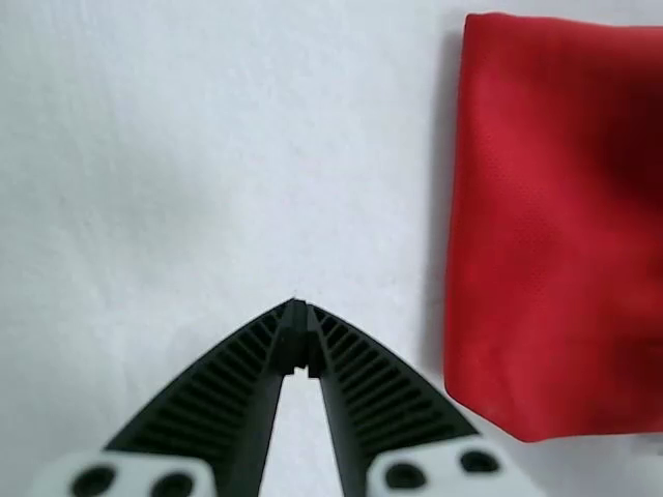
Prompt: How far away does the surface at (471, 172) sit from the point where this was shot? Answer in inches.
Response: About 6.8 inches.

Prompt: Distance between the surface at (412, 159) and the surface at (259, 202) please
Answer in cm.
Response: My estimate is 6.1 centimetres.

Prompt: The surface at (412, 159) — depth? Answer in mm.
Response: 178 millimetres or so.

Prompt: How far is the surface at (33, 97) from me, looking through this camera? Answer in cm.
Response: The depth is 17.8 centimetres.

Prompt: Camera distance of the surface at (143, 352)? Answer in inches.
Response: I'd say 7.7 inches.

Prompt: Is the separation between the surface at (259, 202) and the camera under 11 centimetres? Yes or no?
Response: No

